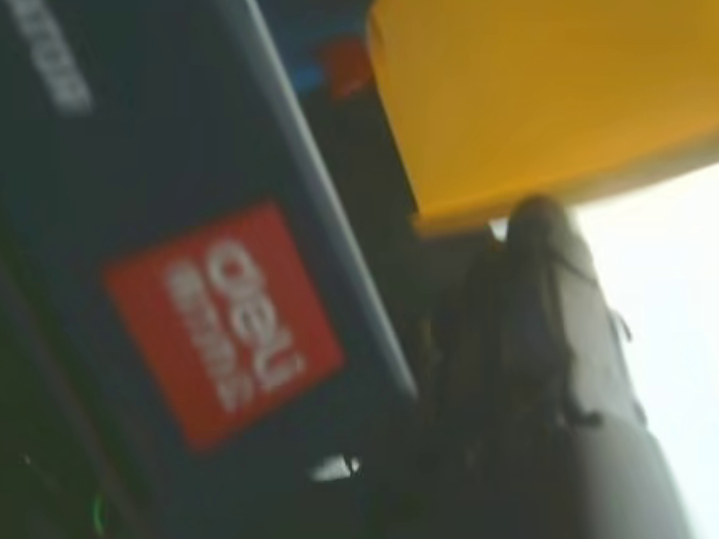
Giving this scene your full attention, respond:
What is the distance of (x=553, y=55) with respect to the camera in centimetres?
20.8

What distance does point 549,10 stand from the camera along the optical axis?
0.673 feet

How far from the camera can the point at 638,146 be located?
18.4cm

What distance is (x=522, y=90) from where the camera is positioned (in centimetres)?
22.6

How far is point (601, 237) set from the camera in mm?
455

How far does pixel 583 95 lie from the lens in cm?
19.9

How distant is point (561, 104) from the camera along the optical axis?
0.209m

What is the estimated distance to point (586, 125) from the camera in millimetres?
200
